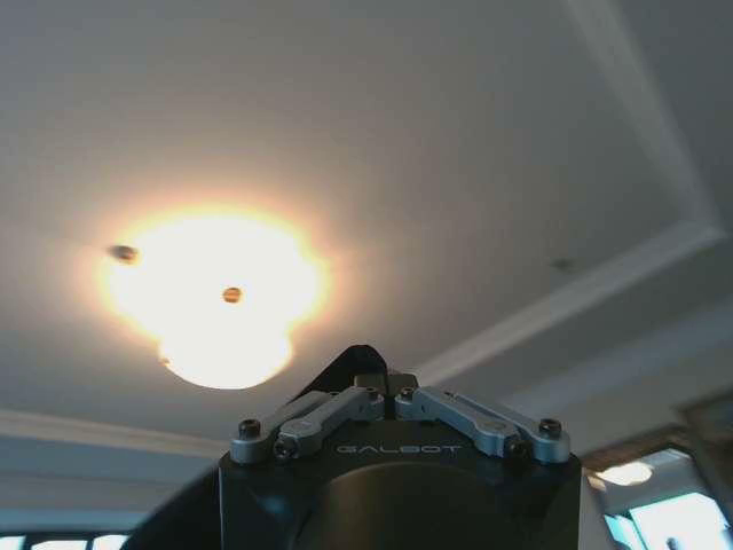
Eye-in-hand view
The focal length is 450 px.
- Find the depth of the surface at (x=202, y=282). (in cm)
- 164.7 cm
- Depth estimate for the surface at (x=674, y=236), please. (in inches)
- 79.8 in
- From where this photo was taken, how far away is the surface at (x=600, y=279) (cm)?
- 217.4 cm
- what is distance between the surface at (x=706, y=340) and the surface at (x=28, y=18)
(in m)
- 3.189 m
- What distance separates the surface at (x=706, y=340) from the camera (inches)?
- 96.5 in
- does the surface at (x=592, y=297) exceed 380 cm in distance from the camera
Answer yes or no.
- no
